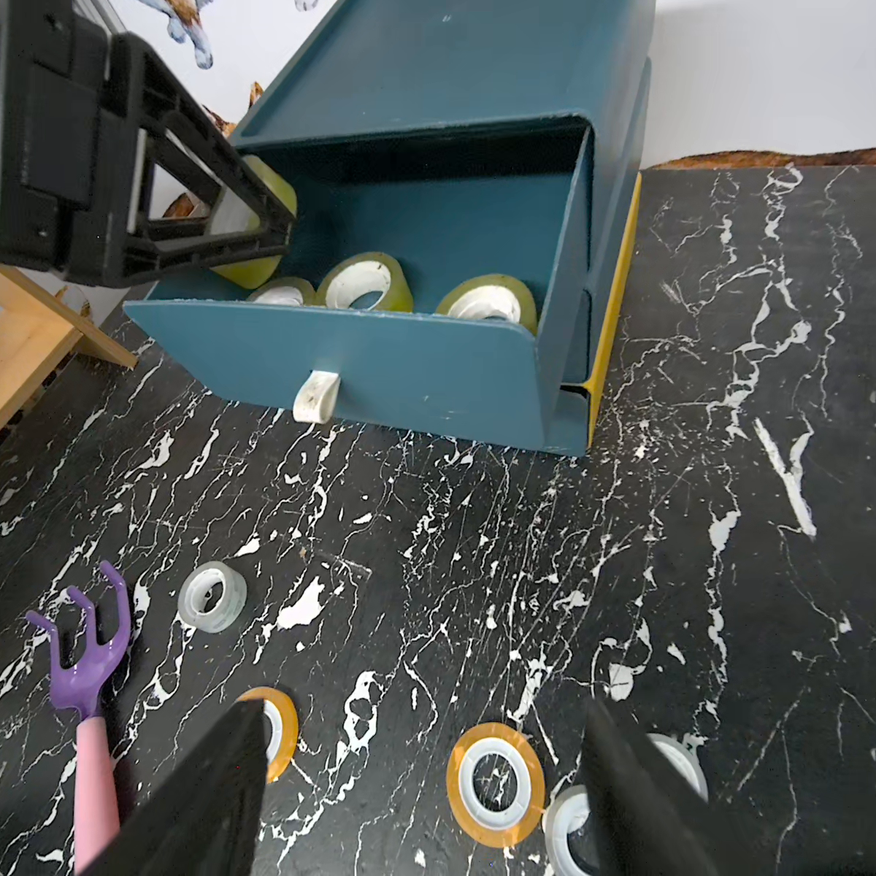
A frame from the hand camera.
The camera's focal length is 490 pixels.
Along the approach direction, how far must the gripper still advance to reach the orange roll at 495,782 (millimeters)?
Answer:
104 millimeters
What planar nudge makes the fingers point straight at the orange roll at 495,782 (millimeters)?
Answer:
right by 38 millimeters; down by 193 millimeters
